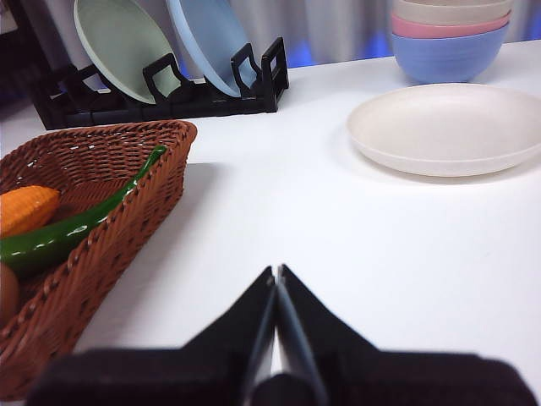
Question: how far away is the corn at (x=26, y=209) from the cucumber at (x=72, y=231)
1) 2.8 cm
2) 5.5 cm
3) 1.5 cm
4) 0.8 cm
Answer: 2

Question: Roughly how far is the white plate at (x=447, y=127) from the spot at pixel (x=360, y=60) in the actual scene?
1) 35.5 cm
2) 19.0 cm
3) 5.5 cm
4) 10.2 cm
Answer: 1

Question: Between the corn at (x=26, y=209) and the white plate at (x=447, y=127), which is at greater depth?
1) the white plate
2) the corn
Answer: 1

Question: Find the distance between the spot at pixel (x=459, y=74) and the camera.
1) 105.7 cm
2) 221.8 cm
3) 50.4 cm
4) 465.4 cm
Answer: 3

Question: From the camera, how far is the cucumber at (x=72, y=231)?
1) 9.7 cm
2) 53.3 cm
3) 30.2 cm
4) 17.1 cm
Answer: 3

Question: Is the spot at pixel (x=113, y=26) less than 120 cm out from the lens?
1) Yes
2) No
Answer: 1

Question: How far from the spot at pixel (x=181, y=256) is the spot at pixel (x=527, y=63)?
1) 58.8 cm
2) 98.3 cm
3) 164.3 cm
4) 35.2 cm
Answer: 1

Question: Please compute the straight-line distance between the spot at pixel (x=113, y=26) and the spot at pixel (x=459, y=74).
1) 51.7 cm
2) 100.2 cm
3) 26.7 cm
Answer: 1

